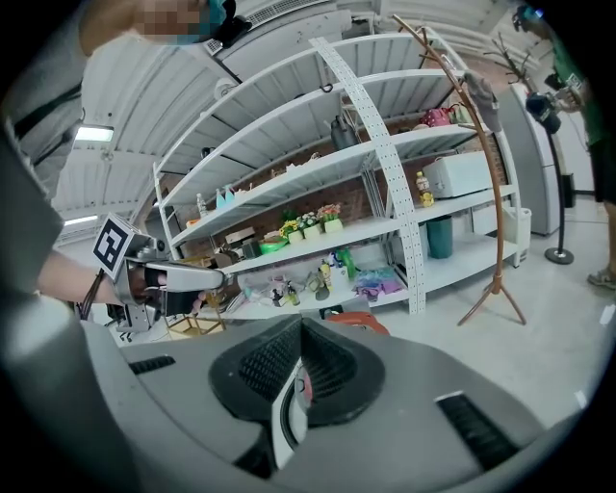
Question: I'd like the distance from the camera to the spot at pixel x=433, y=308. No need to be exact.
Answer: Around 71 centimeters.

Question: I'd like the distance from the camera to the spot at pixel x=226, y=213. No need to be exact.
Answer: Around 103 centimeters.

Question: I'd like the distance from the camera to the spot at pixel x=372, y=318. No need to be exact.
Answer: Around 36 centimeters.

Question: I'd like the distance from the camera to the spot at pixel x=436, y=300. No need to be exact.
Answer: Around 75 centimeters.

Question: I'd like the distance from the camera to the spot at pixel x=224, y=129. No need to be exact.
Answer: Around 107 centimeters.

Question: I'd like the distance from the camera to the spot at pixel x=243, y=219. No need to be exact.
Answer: Around 156 centimeters.

